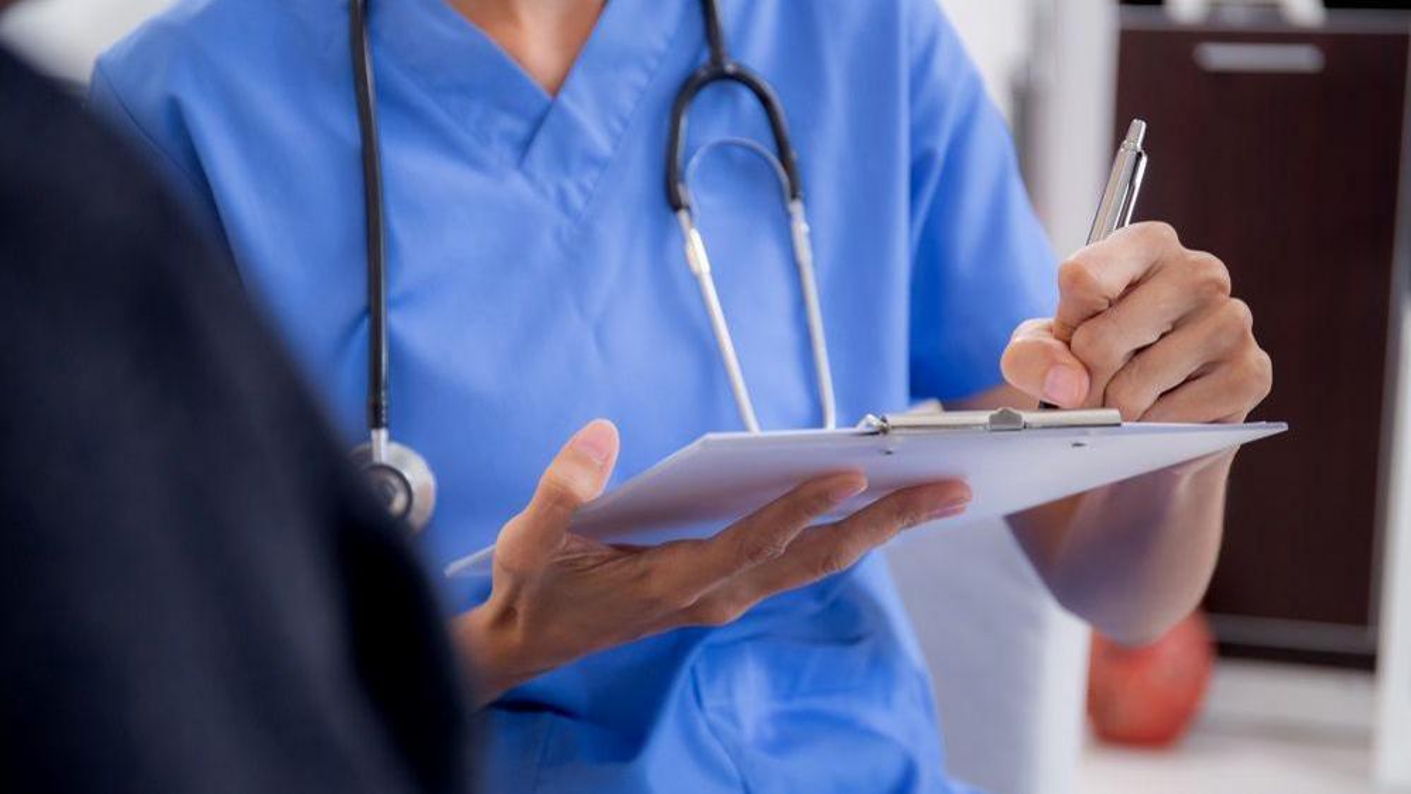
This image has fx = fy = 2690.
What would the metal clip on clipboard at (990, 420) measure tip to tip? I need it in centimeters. 8.8cm
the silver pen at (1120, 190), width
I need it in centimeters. 1.1cm
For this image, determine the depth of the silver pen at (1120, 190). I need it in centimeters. 102.6cm
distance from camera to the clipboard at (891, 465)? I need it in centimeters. 93.1cm
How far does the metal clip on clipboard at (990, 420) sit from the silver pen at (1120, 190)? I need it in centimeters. 16.7cm
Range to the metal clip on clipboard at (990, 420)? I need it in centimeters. 89.8cm
